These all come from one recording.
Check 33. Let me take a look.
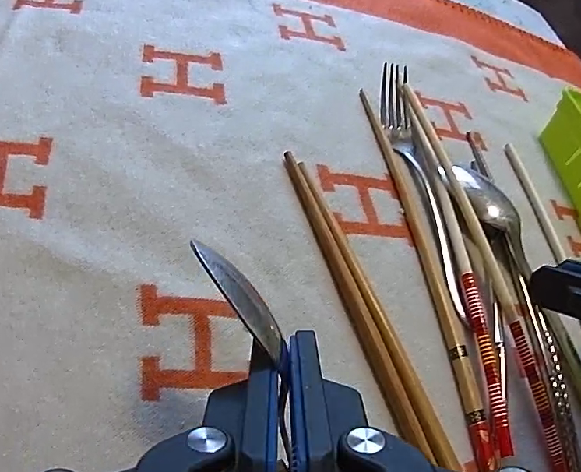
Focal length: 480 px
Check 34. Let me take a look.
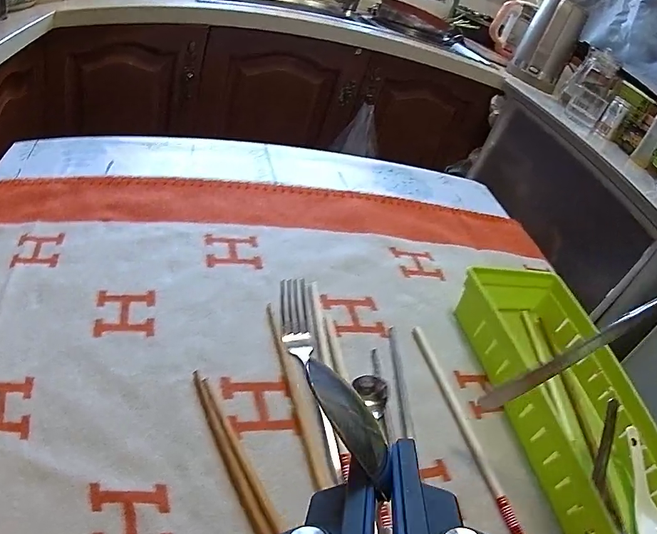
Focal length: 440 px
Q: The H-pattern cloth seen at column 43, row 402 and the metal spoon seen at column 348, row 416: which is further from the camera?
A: the H-pattern cloth
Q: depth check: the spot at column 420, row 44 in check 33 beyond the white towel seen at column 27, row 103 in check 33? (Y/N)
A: Y
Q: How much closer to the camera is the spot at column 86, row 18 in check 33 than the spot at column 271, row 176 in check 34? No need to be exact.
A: 236 mm
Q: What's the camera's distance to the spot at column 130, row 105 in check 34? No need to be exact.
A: 865 mm
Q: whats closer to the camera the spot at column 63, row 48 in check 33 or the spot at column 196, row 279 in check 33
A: the spot at column 196, row 279 in check 33
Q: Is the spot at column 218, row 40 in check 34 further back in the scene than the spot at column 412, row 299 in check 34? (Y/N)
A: Y
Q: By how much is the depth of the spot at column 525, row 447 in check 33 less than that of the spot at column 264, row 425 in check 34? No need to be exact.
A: 61 mm
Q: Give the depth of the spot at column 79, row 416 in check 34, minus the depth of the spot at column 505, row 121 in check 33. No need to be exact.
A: -105 mm
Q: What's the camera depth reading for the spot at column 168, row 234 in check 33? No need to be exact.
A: 194 mm
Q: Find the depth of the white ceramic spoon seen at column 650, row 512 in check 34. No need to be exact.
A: 238 mm
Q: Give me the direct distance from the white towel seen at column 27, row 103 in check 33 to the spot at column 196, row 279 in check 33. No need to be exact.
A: 124 mm
